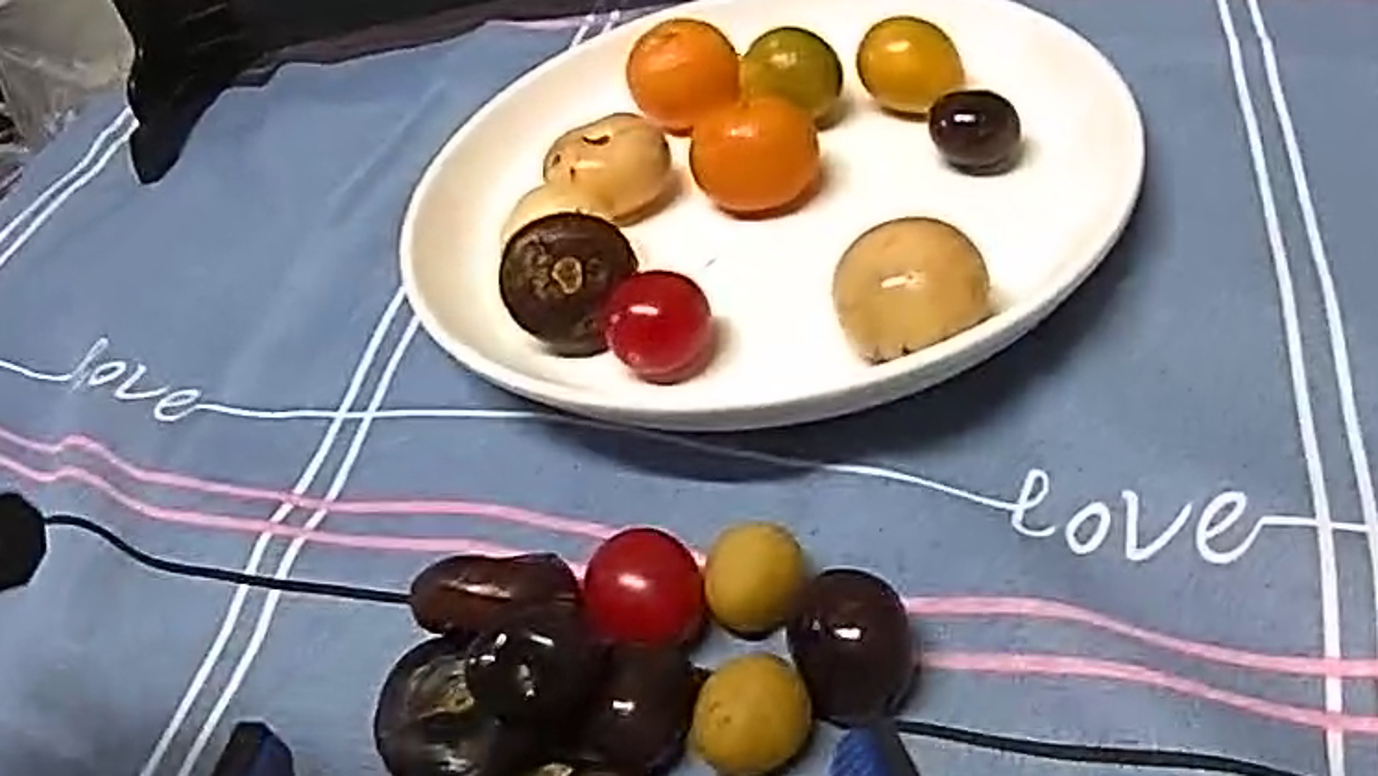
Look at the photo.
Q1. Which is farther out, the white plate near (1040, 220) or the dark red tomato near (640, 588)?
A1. The white plate

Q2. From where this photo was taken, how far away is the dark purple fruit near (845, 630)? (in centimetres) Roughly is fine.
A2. Roughly 25 centimetres

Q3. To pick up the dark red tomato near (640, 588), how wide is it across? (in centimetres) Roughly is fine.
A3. Roughly 3 centimetres

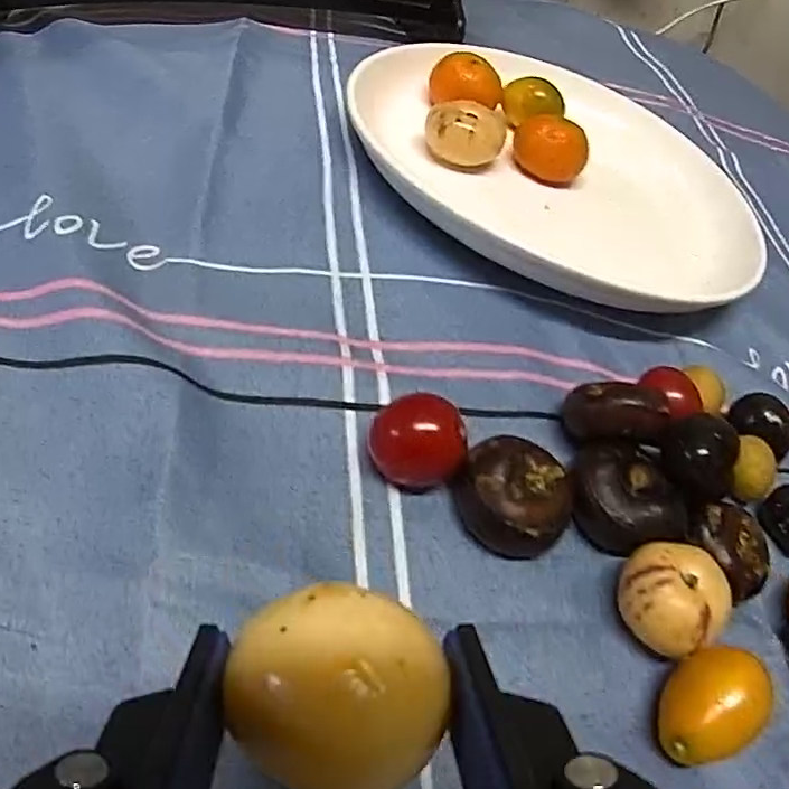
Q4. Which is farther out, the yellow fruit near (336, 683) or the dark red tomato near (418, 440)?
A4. The dark red tomato

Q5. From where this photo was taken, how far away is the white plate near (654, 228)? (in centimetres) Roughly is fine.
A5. Roughly 36 centimetres

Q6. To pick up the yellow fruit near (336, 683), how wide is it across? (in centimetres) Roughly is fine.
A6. Roughly 4 centimetres

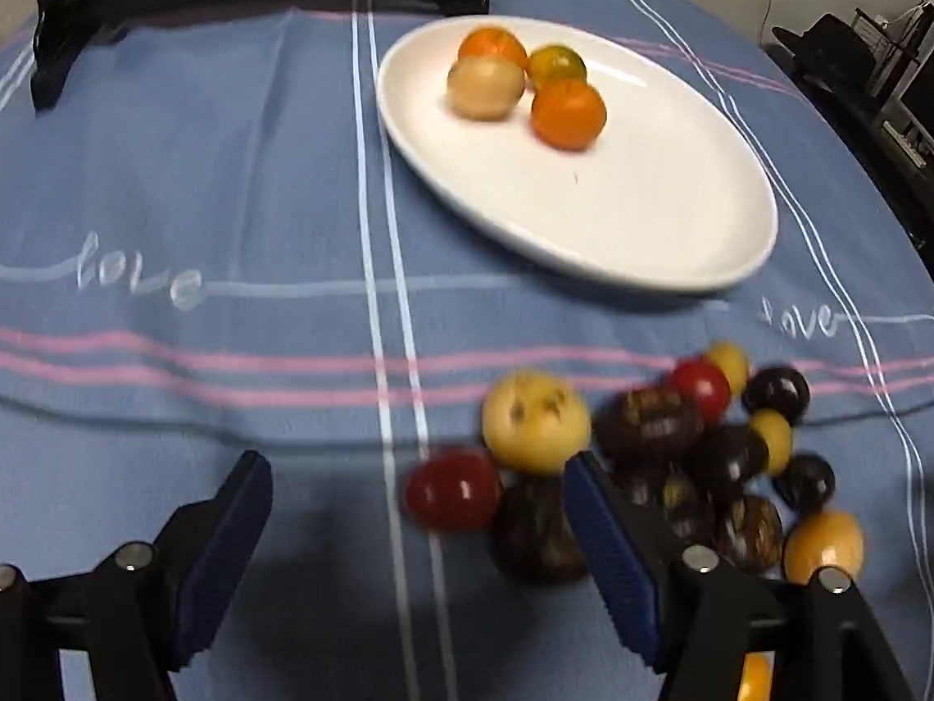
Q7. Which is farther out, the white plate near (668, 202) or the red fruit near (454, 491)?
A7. The white plate

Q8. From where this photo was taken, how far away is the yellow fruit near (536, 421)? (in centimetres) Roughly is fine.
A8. Roughly 16 centimetres

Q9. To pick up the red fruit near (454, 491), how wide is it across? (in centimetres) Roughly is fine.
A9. Roughly 3 centimetres

